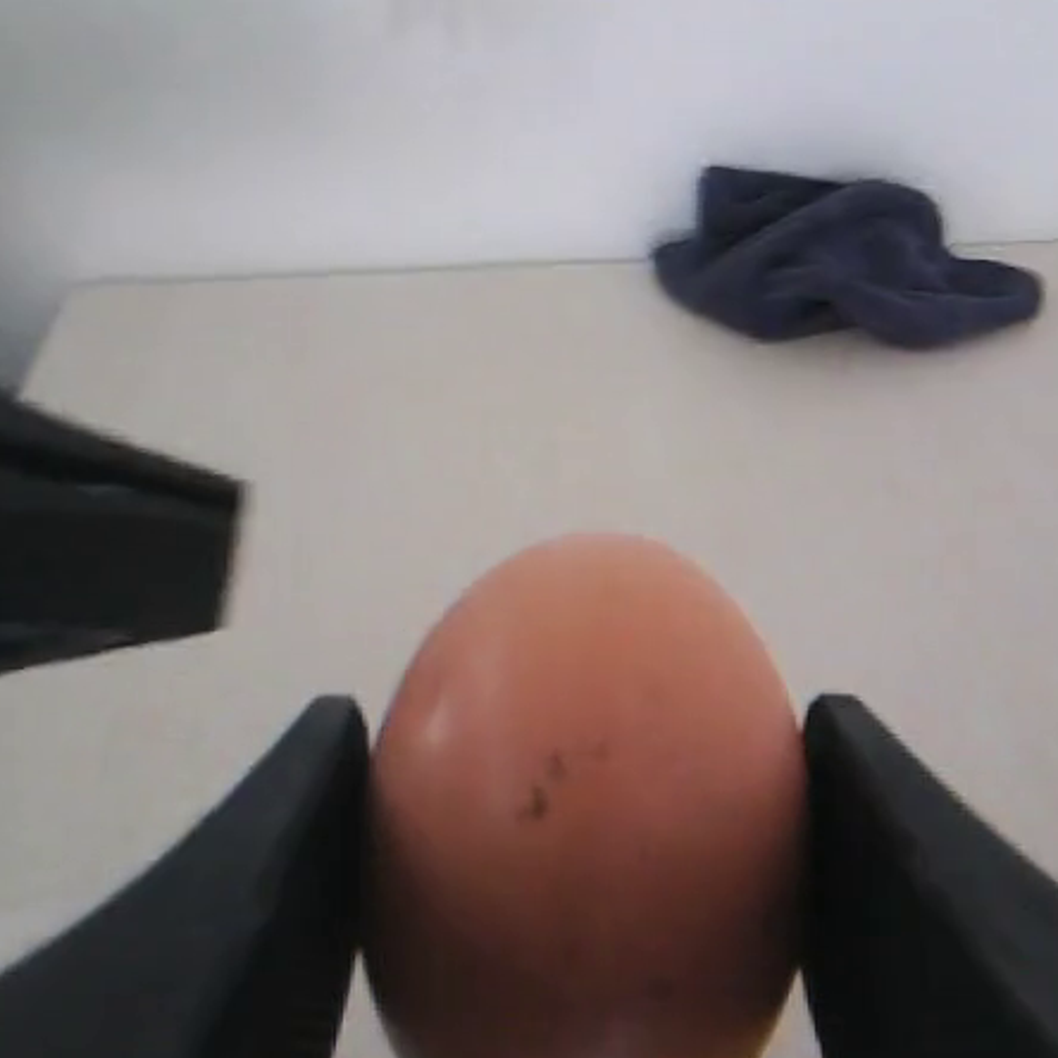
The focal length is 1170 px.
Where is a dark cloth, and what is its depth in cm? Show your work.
Location: (794, 256)
Endpoints: (662, 246), (1034, 277)
Apparent span = √((1034 − 662)² + (277 − 246)²) = 373 px
Real span ≈ 21.5 cm
Depth = focal length × real span ÷ apparent span = 1170 × 21.5 ÷ 373 = 67.4 cm
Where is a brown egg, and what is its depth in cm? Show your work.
Location: (592, 780)
Endpoints: (372, 812), (804, 812)
Apparent span = 804 − 372 = 432 px
Real span ≈ 3.8 cm
Depth = focal length × real span ÷ apparent span = 1170 × 3.8 ÷ 432 = 10.3 cm
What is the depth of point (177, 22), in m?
0.60
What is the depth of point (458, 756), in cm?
9.8
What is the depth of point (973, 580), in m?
0.48
